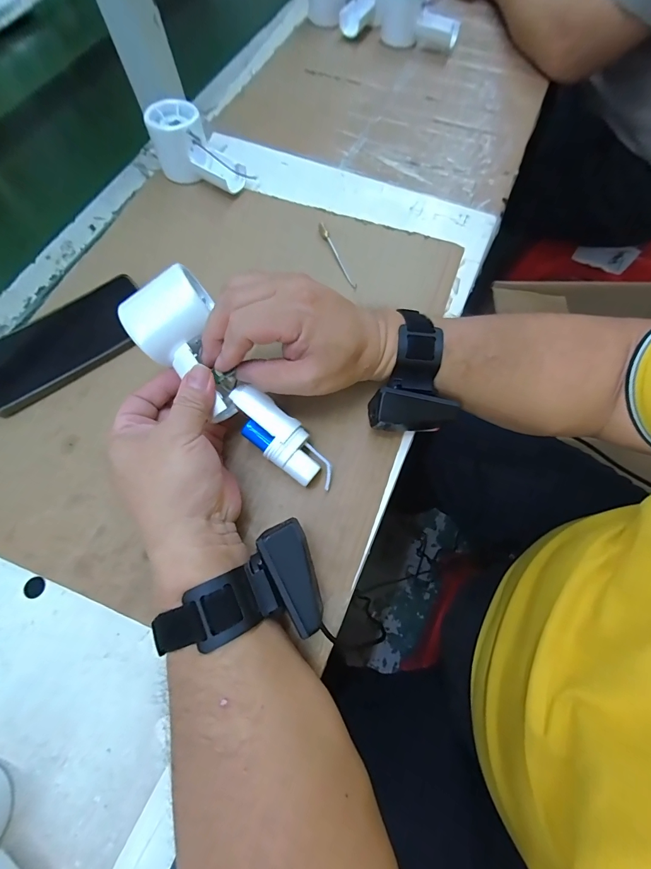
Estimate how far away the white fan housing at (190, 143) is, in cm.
40.5
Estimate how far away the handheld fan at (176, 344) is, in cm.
28.1
